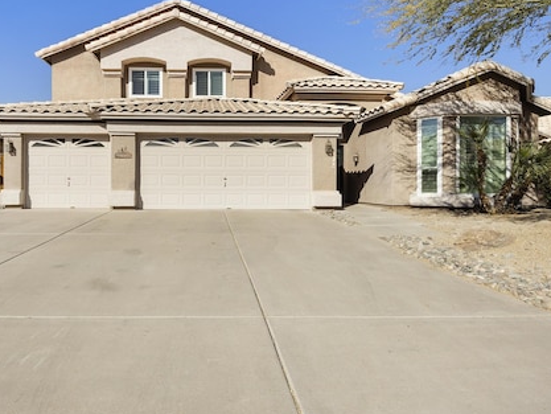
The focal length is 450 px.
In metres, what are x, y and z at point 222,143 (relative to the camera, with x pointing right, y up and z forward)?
(-1.77, 2.09, 14.45)

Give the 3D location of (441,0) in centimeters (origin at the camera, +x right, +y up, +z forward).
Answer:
(359, 453, 1008)

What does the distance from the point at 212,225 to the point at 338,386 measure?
775cm

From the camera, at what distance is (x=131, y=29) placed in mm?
17122

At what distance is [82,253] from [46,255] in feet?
1.86

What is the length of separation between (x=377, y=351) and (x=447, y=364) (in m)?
0.54

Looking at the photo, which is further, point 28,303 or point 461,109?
point 461,109

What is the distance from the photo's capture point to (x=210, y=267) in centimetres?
665

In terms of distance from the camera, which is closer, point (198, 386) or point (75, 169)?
point (198, 386)

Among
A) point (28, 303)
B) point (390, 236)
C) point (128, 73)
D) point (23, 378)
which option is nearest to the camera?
point (23, 378)

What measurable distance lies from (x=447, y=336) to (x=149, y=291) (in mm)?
3251

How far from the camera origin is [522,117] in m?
15.5

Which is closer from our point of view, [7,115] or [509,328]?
[509,328]

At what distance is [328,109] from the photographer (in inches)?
579

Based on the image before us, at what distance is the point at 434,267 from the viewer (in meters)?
7.26

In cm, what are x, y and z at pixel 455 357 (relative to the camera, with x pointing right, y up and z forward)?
(146, -124, 401)

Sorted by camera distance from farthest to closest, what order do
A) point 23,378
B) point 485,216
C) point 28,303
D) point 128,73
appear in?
point 128,73, point 485,216, point 28,303, point 23,378

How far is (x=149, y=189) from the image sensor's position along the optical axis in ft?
46.1

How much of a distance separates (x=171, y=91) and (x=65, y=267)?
41.3 feet

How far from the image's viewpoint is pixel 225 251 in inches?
308

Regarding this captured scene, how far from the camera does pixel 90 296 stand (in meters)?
5.06

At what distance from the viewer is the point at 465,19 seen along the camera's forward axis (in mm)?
10581

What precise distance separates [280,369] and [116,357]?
1336mm
